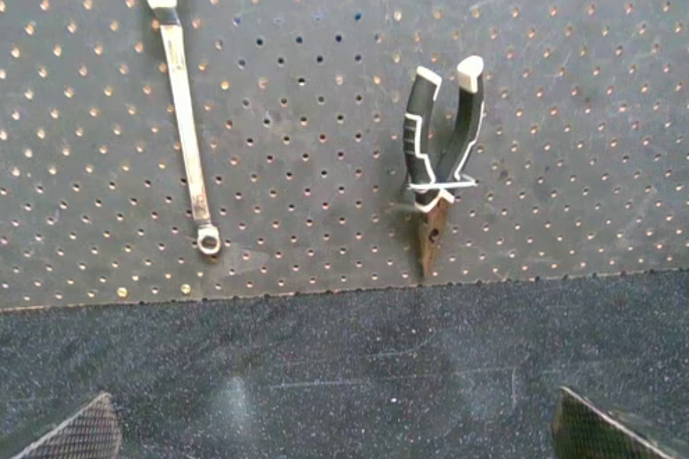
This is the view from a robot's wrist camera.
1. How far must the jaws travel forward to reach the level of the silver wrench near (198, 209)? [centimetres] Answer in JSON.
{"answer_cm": 24.1}
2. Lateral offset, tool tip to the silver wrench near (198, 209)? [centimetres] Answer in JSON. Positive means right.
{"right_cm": -11.0}
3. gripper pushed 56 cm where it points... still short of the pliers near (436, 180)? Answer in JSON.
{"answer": false}
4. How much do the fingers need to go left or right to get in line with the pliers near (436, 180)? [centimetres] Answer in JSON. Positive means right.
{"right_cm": 6.3}
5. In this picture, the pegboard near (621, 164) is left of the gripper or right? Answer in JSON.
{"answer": "right"}
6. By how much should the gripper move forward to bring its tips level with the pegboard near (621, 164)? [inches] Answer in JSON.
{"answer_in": 11.2}
